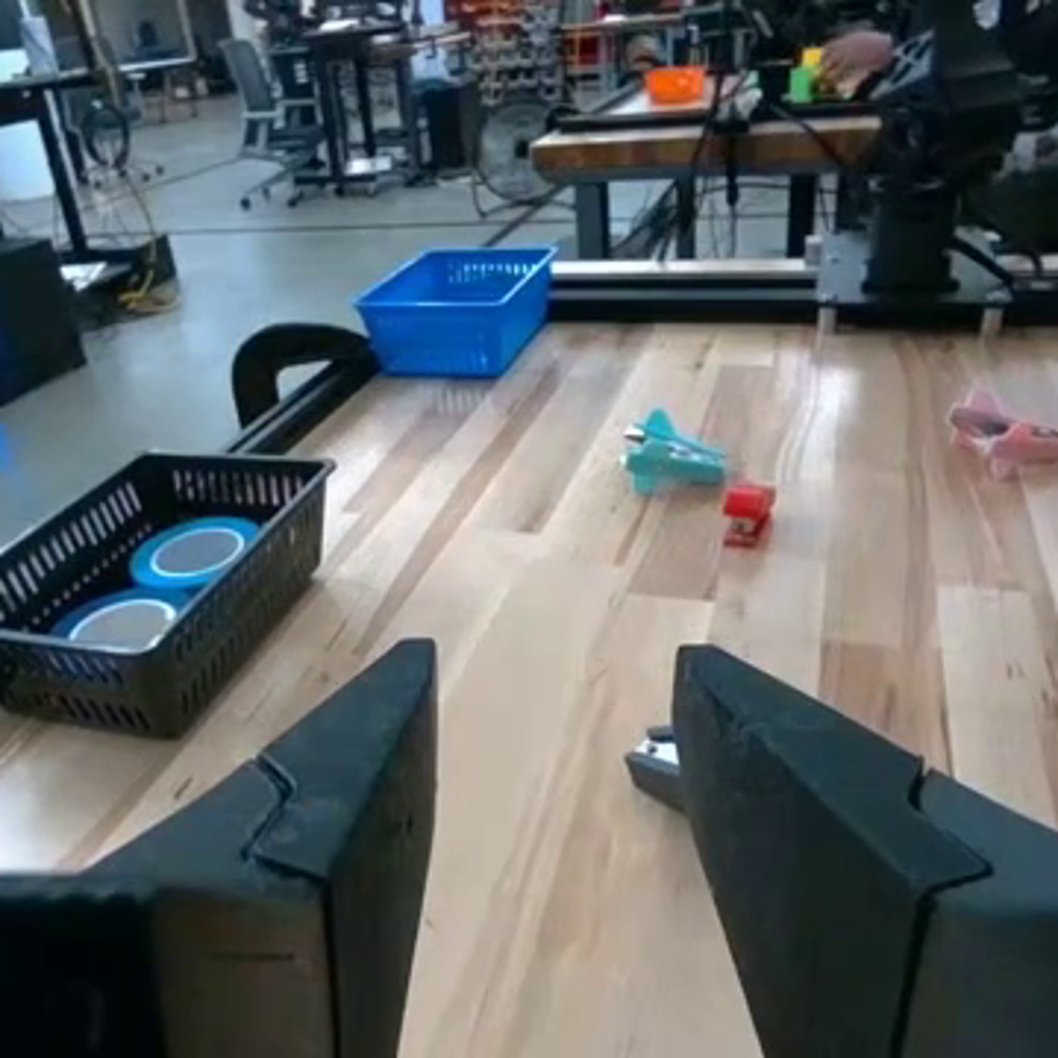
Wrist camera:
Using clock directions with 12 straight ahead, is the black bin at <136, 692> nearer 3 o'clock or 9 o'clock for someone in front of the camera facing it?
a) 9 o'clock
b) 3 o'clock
b) 3 o'clock
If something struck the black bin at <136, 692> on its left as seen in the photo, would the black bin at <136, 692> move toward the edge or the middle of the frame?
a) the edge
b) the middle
b) the middle
